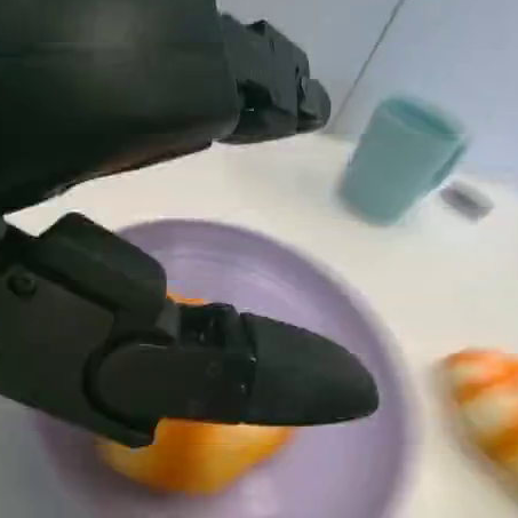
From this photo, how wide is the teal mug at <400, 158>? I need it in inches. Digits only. 4.2
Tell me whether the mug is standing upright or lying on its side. The mug is standing upright.
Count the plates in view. One plate
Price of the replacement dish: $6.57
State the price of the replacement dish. The replacement dish costs $6.57.
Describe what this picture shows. Dark gripper fingers reach over a purple plate holding an orange-yellow item, with a teal mug and another orange and white item nearby on a pale surface.
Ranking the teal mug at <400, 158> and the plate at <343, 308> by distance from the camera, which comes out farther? teal mug
